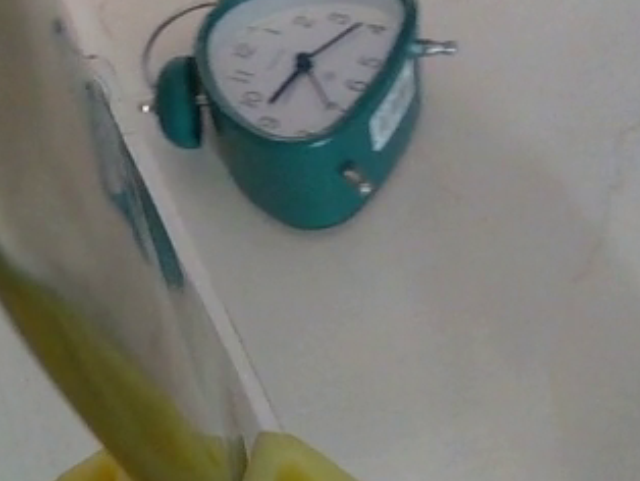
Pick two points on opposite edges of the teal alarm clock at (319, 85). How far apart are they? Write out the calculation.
Real size ≈ 9.2 cm
Edge pixels: (210, 4), (404, 149)
Apparent size = √((404 - 210)² + (149 - 4)²) = 242 px
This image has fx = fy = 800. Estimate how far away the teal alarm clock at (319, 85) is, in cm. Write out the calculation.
Distance from the camera = focal length × real size / apparent size = 800 × 9.2 / 242 = 30.4 cm
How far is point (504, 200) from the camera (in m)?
0.304
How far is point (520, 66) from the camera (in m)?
0.333
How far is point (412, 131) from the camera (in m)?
0.321
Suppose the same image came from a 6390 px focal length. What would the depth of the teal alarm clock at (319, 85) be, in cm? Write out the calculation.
Distance from the camera = focal length × real size / apparent size = 6390 × 9.2 / 242 = 242.9 cm
